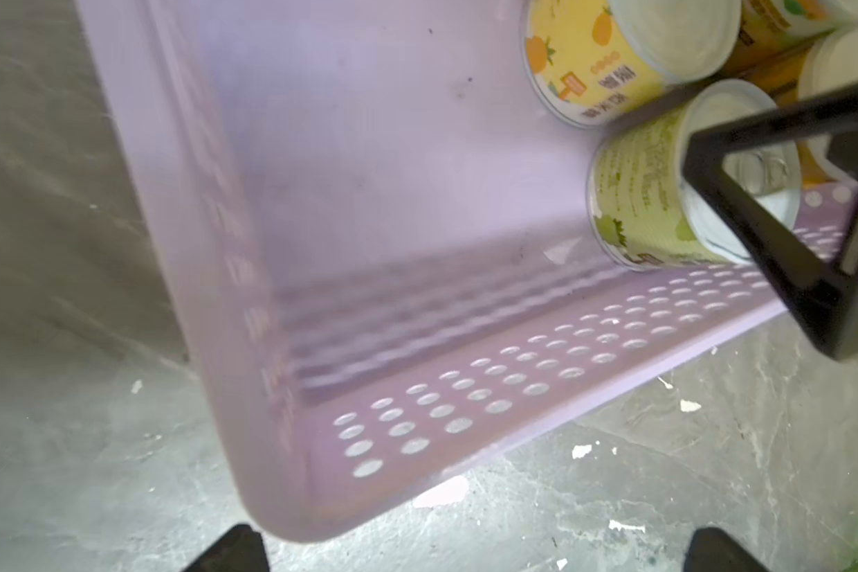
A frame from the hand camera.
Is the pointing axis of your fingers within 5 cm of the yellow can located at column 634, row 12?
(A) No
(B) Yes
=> (A)
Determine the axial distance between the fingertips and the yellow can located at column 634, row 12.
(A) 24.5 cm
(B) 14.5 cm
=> (B)
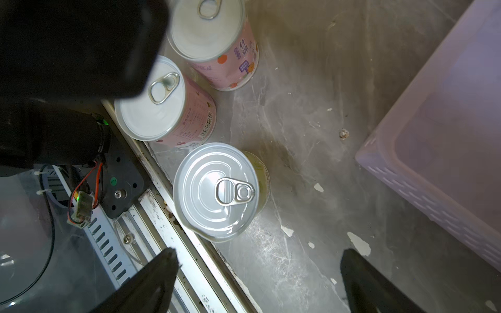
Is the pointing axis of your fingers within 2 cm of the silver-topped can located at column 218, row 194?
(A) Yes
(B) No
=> (B)
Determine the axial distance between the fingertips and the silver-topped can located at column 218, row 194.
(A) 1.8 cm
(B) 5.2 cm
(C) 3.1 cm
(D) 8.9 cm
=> (B)
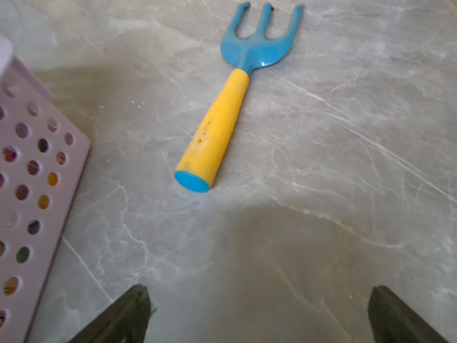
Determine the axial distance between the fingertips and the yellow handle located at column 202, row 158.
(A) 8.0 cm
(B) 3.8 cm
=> (A)
